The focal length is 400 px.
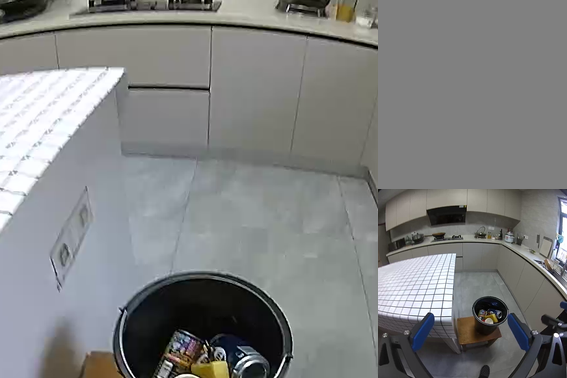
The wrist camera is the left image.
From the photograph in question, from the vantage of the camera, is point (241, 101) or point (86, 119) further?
point (241, 101)

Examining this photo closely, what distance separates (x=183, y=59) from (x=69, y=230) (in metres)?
1.43

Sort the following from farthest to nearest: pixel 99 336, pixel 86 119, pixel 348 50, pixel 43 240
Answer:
pixel 348 50 > pixel 99 336 > pixel 86 119 > pixel 43 240

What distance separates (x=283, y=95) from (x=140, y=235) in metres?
0.98

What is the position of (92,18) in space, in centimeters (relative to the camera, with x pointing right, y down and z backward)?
(-46.7, -87.8, -184.2)

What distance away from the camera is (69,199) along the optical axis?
65.6 centimetres

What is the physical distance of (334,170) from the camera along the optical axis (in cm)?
212.9

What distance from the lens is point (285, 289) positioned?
1457 millimetres

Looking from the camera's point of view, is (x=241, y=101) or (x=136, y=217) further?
(x=241, y=101)

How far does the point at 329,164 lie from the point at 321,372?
1.25 meters

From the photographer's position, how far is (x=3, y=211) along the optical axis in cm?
42.6

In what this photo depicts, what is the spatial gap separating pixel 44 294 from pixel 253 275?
1.08 m

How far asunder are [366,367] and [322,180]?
1138 millimetres

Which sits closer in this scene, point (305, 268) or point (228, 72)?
point (305, 268)

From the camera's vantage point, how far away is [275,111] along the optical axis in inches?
78.54

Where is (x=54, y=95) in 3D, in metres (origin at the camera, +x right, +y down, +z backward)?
(-0.251, -0.187, -0.723)

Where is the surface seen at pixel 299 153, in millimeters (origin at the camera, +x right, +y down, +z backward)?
(591, -205, -2106)

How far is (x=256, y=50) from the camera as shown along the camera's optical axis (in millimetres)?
1823

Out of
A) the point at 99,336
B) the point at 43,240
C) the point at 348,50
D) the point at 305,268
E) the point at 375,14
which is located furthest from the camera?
the point at 375,14

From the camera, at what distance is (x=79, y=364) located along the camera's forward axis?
71.5 centimetres

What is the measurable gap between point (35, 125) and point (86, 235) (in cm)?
24.6

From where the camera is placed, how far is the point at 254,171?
2145 millimetres

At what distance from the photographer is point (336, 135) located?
200.2cm
